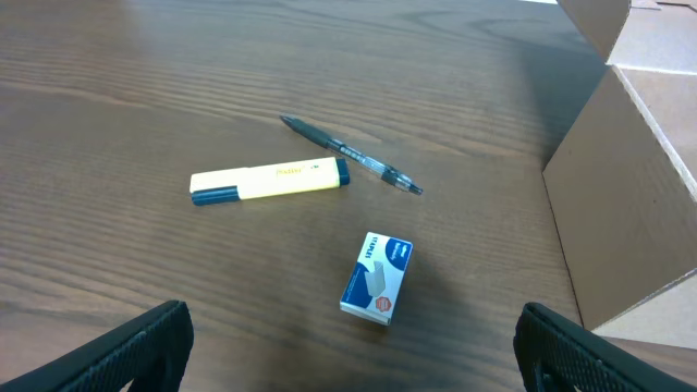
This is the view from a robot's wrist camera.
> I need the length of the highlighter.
approx. 116mm
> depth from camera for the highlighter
approx. 259mm
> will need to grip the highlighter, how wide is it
approx. 23mm
